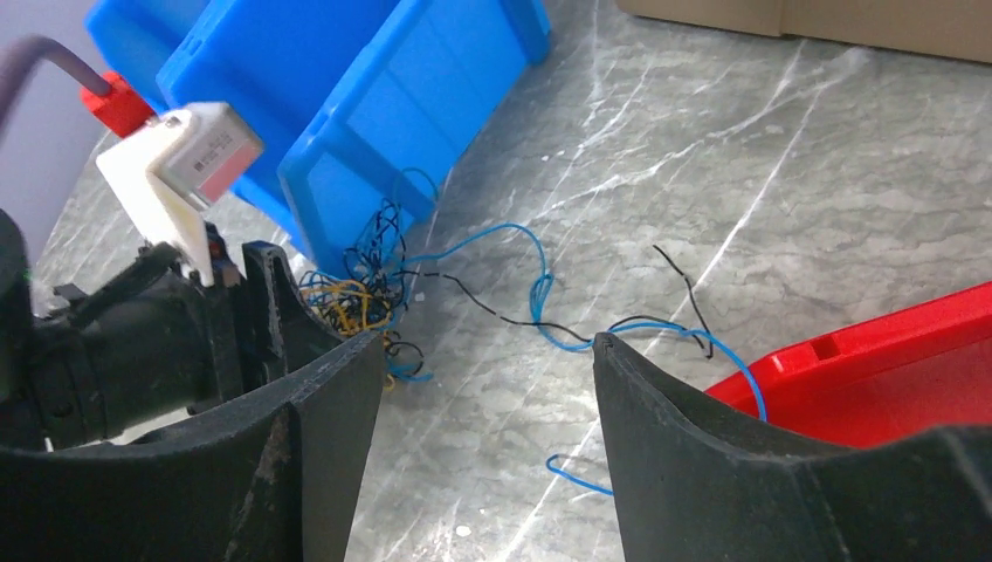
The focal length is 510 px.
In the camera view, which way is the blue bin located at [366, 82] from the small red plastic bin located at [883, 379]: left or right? left
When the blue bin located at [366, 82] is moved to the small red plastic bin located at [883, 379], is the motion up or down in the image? down
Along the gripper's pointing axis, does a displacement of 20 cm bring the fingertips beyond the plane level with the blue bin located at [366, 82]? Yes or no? yes
